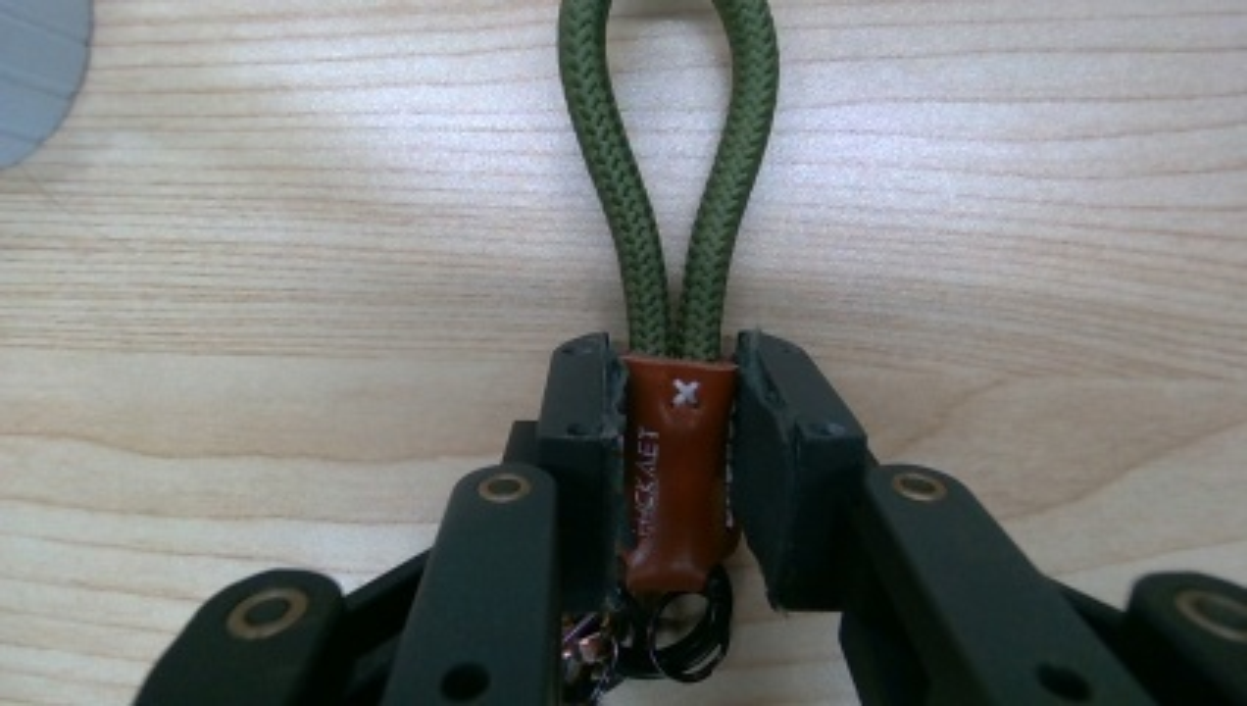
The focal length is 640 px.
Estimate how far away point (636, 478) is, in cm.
8.5
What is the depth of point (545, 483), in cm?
7.0
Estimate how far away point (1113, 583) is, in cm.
10.9
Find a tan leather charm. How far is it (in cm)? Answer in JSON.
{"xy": [680, 389], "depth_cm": 8.1}
